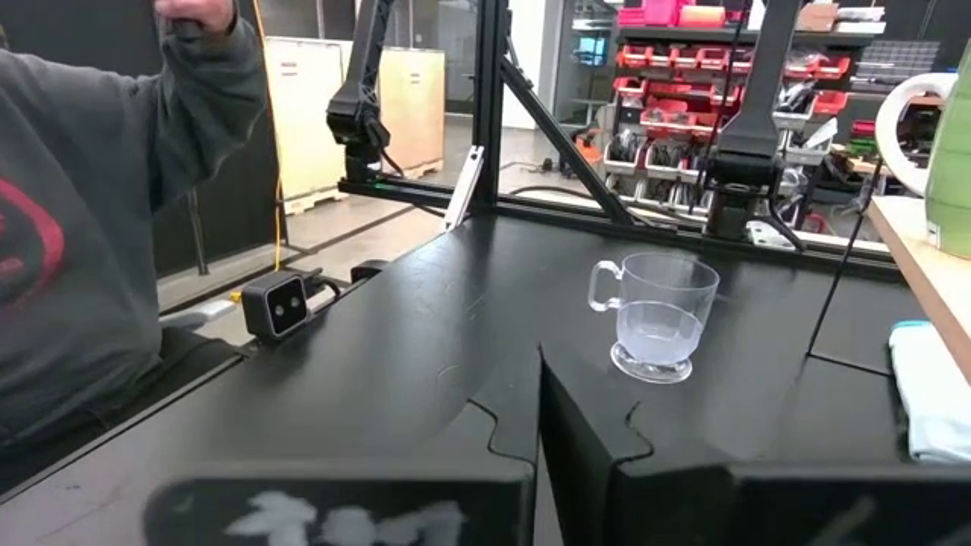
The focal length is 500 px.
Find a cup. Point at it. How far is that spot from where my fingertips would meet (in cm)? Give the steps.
Where the fingertips would meet: at (535, 362), depth ≈ 10.9 cm
Cup: at (675, 317), depth ≈ 37.4 cm
Ahead = object depth − fingertip depth = 37.4 − 10.9 = 26.5 cm
Right of the fingertips ≈ 13.2 cm
Down from the fingertips ≈ 1.2 cm
Total distance = √(ahead² + right² + down²) = √(26.5² + 13.2² + 1.2²) = 29.6 cm
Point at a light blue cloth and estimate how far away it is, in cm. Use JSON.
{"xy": [932, 384], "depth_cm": 37.2}
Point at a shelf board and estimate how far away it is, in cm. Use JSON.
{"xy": [634, 35], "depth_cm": 196.0}
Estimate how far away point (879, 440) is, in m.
0.34
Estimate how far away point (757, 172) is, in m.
0.62
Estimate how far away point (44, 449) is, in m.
0.57
